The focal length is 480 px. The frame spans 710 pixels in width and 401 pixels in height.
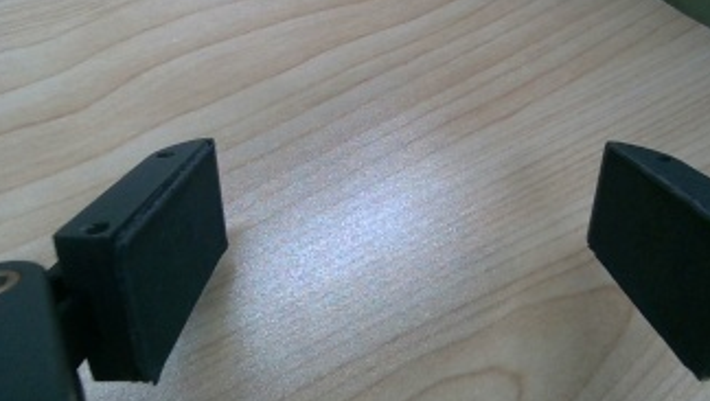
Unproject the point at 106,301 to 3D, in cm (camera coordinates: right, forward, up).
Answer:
(-3.4, 6.7, -1.4)

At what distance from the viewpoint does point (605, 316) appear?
0.359 feet

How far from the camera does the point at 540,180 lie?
4.92 inches

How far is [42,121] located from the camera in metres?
0.122

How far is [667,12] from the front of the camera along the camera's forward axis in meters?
0.160

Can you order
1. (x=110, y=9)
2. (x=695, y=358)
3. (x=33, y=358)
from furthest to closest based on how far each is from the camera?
(x=110, y=9), (x=695, y=358), (x=33, y=358)

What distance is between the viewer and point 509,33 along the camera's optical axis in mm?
149

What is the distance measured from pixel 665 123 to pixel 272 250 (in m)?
0.121

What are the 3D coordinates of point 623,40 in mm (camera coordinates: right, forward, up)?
(90, 152, 54)

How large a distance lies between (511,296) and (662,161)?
0.044m

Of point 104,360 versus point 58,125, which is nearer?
point 104,360

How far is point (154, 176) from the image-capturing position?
0.081 m

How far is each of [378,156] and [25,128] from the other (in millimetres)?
88

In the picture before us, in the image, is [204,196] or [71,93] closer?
[204,196]

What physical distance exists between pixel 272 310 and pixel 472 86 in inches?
3.32

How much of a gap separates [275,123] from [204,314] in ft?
0.168

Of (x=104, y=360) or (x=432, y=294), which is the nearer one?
(x=104, y=360)

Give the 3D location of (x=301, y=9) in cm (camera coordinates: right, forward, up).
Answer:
(-1.7, 14.7, 5.9)

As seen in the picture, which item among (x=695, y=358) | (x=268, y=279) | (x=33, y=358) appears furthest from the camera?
(x=268, y=279)

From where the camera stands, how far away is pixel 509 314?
4.27 inches

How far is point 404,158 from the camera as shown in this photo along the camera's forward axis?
0.125 m

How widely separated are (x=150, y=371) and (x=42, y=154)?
0.242ft

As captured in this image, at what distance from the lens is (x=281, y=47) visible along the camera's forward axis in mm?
139
